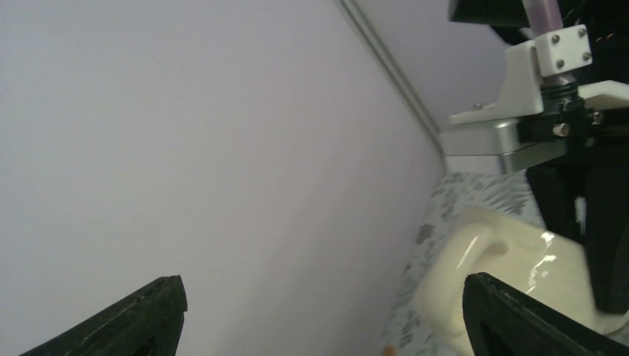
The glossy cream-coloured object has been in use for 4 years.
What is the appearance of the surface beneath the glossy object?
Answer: A grey and white speckled surface.
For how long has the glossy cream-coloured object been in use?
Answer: 4 years.
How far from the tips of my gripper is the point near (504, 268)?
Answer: About 116 mm
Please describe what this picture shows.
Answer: A tilted view shows a large pale, plain surface, two black gripper fingers at the bottom edge, a glossy cream-coloured object on a speckled surface, and part of a black, white and metallic mechanism at the right.
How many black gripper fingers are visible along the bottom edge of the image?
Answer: There are two black gripper fingers.
